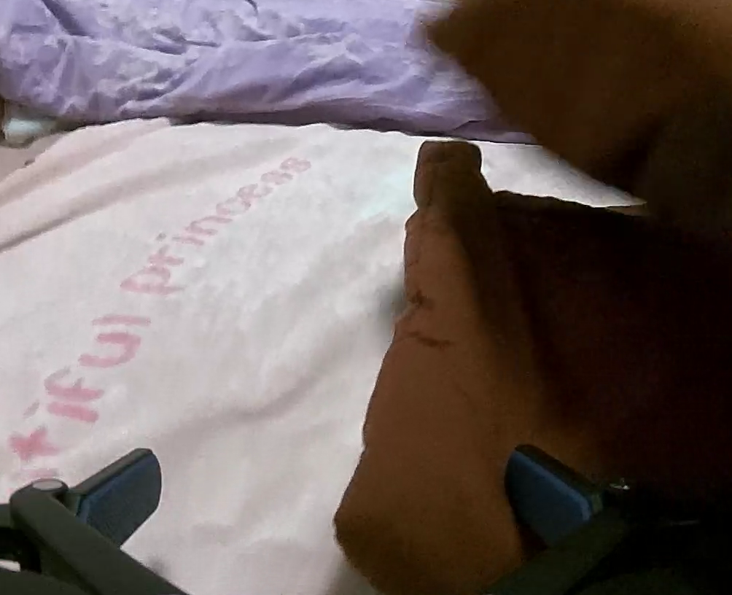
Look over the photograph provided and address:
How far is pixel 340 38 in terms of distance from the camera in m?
0.55

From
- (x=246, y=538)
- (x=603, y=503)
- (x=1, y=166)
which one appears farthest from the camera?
(x=1, y=166)

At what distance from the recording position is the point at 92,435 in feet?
0.63

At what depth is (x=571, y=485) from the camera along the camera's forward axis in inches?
4.01

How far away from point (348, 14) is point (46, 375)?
0.66 metres

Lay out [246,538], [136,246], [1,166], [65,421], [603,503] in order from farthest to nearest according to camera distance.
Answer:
[1,166] > [136,246] > [65,421] > [246,538] > [603,503]

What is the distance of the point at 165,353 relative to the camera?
0.777ft

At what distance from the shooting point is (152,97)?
1.750 feet

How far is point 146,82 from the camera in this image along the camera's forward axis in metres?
0.54

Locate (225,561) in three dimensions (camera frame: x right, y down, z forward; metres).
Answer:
(-0.044, 0.085, 0.157)

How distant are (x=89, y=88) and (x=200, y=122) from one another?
152 millimetres

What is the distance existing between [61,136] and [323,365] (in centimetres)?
47.8

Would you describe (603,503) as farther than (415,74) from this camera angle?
No

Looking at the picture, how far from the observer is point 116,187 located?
377mm

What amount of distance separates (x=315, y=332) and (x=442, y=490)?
0.454 feet

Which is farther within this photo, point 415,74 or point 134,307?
point 415,74

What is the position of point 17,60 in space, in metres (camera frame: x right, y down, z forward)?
(-0.412, -0.291, 0.512)

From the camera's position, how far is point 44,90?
0.53 m

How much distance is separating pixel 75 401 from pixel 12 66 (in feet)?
1.75

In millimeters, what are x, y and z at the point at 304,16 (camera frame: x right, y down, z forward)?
(-79, -381, 668)

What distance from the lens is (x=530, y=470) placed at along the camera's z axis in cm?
11.8

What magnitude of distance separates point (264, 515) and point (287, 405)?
0.176ft

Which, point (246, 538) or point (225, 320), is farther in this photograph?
point (225, 320)
